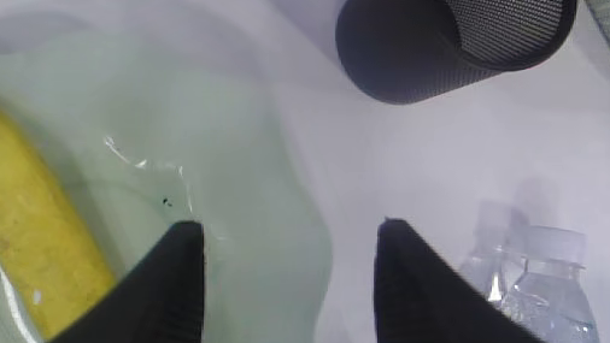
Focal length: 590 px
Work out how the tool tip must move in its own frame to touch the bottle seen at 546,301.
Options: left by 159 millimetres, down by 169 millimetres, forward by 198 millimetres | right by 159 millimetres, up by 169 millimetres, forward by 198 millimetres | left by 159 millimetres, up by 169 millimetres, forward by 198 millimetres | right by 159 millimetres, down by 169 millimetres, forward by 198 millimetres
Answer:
right by 159 millimetres, down by 169 millimetres, forward by 198 millimetres
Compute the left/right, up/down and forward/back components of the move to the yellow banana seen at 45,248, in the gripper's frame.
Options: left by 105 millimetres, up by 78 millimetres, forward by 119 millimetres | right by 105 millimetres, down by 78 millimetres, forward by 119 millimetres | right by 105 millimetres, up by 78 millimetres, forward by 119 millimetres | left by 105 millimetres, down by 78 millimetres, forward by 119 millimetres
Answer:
left by 105 millimetres, down by 78 millimetres, forward by 119 millimetres
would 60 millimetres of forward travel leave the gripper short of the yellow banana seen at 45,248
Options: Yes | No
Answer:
Yes
